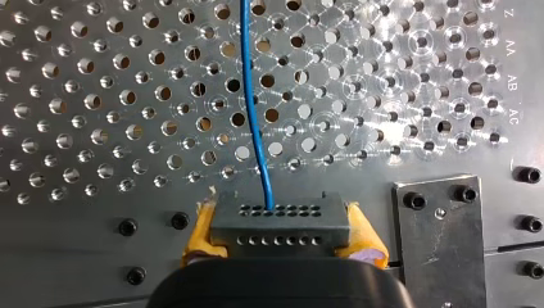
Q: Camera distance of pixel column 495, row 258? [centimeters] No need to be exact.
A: 24cm
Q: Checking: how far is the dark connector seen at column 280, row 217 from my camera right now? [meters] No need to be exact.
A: 0.11m
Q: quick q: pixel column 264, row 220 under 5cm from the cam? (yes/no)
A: No
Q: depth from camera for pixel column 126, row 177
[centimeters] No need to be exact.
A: 23cm
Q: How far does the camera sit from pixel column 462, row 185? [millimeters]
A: 229mm
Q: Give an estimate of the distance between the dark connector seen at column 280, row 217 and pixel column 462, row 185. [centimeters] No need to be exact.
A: 16cm
